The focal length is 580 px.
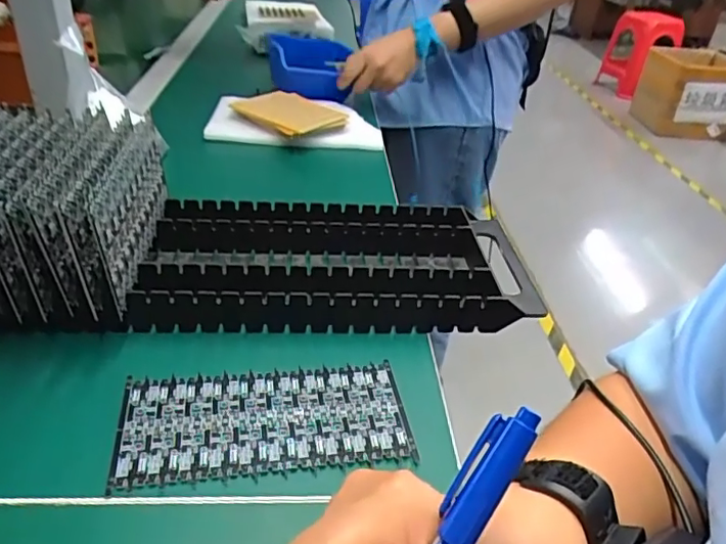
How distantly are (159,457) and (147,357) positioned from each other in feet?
0.266

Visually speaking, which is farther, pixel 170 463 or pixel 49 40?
pixel 49 40

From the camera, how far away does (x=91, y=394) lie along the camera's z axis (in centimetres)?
34.9

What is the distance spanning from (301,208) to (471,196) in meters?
0.533

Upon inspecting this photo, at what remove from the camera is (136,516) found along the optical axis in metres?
0.287

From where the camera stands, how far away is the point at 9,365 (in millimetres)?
371

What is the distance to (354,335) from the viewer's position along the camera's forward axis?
1.362ft

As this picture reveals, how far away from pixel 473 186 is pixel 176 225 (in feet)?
2.010

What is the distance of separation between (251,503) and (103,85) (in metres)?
0.478

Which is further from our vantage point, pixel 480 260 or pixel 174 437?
pixel 480 260

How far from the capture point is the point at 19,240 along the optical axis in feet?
1.130

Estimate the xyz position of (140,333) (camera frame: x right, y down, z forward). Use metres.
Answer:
(-0.152, 0.042, 0.397)

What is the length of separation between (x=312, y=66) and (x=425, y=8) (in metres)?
0.283

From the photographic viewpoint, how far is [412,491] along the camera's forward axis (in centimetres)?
18.7

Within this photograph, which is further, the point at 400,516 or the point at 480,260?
the point at 480,260

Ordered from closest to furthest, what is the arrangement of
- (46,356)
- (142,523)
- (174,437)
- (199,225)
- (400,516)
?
(400,516), (142,523), (174,437), (46,356), (199,225)

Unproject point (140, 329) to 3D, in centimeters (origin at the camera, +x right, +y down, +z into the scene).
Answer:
(-15.2, 4.0, 39.8)

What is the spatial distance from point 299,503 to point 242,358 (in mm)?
113

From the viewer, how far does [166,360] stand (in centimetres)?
37.2

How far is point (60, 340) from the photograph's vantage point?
1.278 ft

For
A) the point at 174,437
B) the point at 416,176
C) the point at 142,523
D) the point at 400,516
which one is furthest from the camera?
the point at 416,176

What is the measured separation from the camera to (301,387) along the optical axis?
0.365 meters

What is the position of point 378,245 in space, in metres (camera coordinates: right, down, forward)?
(0.013, -0.022, 0.492)
